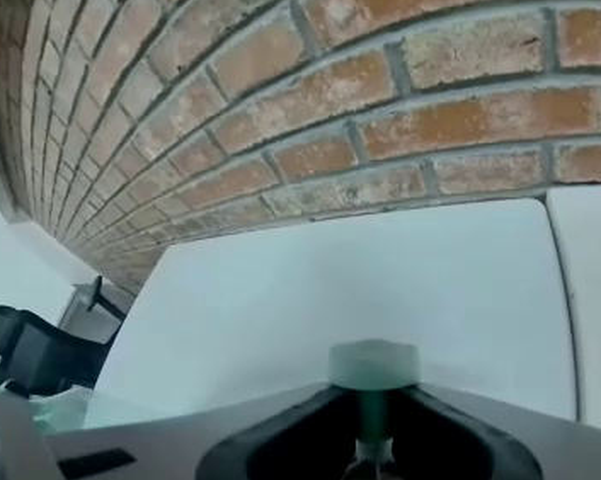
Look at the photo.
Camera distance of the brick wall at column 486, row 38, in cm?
Depth: 13.0 cm.
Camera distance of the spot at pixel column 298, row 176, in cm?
Depth: 32.8 cm.
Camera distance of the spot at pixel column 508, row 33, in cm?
Depth: 11.8 cm.
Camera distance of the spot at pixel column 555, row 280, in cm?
Depth: 14.0 cm.
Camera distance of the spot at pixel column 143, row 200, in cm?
Depth: 55.9 cm.
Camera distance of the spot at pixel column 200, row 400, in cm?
Depth: 29.7 cm.
